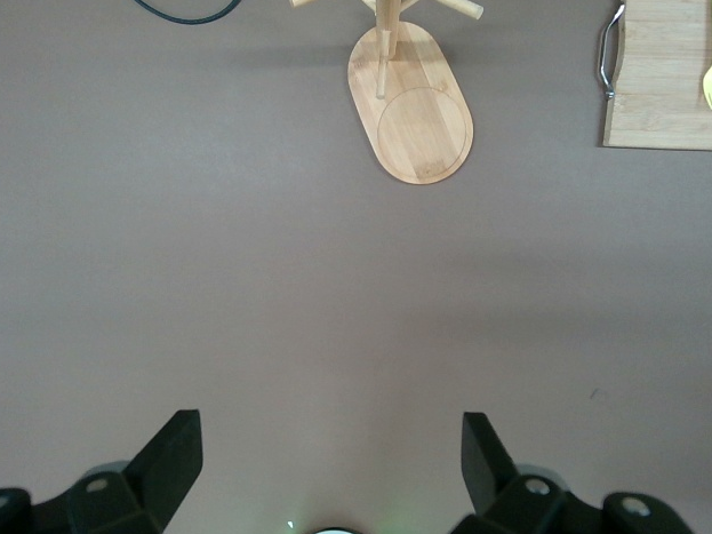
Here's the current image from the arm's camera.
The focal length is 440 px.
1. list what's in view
wooden peg stand, wooden board with metal handle, dark curved cord or rim, part of a yellow object, black gripper fingers, grey surface
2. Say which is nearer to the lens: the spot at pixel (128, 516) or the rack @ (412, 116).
the spot at pixel (128, 516)
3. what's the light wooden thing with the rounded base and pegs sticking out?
a wooden mug rack
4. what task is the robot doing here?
not clear, gripper is open and empty
